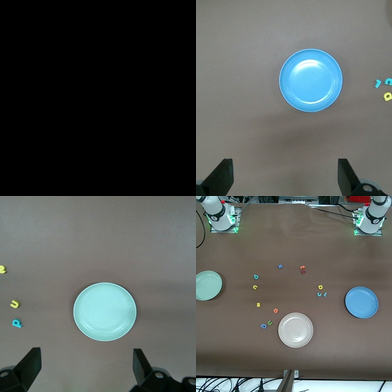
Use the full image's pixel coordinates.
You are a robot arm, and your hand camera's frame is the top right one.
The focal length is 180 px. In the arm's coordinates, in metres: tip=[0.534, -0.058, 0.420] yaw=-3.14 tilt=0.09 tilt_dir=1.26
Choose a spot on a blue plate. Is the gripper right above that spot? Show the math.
Blue plate: at (310, 79)
Going straight down, the gripper lands at: (297, 92)
Offset right in the picture ≈ 0.043 m
Offset up in the picture ≈ 0.040 m
Picture right, in the arm's axes = (cos(yaw), sin(yaw)) = (cos(-3.14), sin(-3.14)) = (-1.000, -0.002)
Picture up, in the arm's axes = (-sin(yaw), cos(yaw)) = (0.002, -1.000)
Move = offset right × picture right + offset up × picture up = 0.043 × (-1.000, -0.002) + 0.040 × (0.002, -1.000) = (-0.043, -0.040) m
Goal = tip + move = (0.534, -0.058) + (-0.043, -0.040) = (0.491, -0.098) m
Length of the move = √((-0.043)² + (-0.040)²) = 0.059 m
Lined up (within 0.02 m)? 0.059 ≥ 0.02, so no
